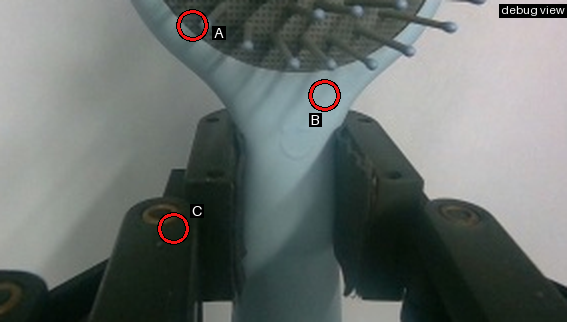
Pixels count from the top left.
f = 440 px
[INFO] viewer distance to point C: 67 mm.
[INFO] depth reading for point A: 79 mm.
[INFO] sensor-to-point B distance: 86 mm.
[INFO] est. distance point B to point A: 29 mm.
